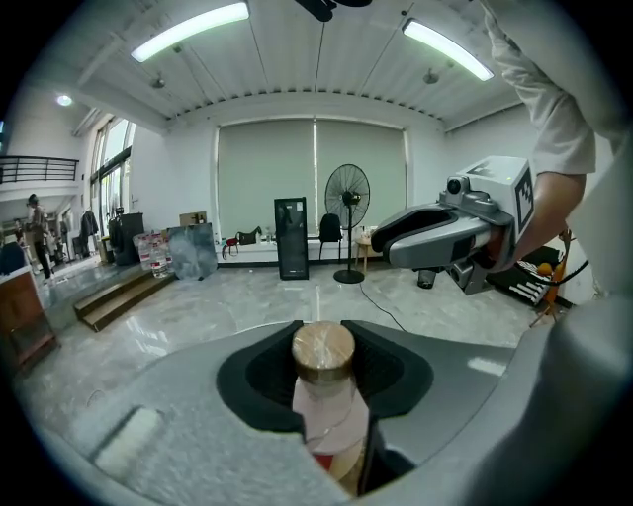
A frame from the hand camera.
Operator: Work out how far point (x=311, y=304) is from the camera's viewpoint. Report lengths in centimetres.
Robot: 139.9 centimetres
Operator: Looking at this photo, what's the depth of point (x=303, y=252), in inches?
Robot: 73.9 inches
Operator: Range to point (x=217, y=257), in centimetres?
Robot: 230.2 centimetres
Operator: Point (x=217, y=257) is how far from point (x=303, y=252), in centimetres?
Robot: 162.0 centimetres
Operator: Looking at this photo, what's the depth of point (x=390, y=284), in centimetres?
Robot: 173.9 centimetres
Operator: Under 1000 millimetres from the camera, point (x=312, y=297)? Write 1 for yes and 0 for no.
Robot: 0
